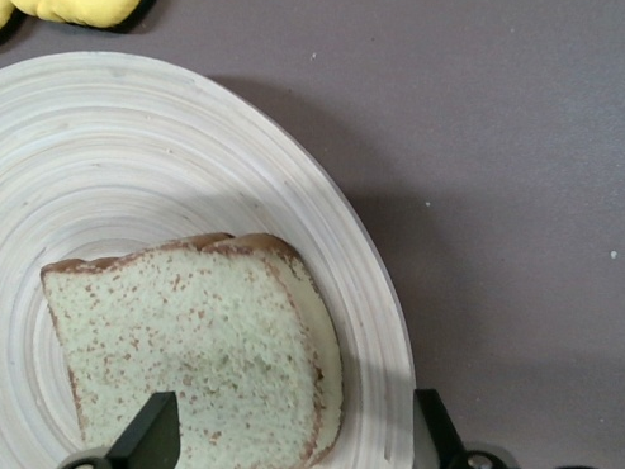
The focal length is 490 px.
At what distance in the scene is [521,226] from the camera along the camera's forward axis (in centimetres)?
20.1

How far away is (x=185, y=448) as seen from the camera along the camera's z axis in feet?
0.684

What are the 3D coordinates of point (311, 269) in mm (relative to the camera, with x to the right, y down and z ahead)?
(0, 14, 199)

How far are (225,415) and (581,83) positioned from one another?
0.194 metres

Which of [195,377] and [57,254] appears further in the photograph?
[57,254]

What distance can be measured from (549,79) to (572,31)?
2.0cm

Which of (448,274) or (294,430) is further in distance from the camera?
(448,274)

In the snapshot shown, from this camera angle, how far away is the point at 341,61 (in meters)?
0.220

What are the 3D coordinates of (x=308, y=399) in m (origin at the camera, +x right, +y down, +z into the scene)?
(-0.001, 0.063, 0.188)

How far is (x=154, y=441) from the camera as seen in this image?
0.134 meters

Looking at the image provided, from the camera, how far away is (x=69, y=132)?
0.236 meters

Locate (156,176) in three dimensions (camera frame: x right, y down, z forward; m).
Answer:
(-0.073, -0.027, 0.232)

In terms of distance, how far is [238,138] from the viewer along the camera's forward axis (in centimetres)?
20.4

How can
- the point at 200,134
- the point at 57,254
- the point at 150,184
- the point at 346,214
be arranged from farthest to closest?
the point at 57,254, the point at 150,184, the point at 200,134, the point at 346,214

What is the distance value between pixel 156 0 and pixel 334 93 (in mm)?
107

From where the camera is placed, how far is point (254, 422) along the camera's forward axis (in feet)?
0.641

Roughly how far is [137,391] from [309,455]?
0.079 m

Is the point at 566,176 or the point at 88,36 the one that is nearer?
the point at 566,176

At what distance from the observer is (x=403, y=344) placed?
0.181 m

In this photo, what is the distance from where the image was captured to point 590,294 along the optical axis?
0.195 metres

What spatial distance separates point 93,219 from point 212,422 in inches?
4.78

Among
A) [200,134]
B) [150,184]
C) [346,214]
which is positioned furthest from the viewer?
[150,184]

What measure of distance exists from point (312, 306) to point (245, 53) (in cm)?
12.7
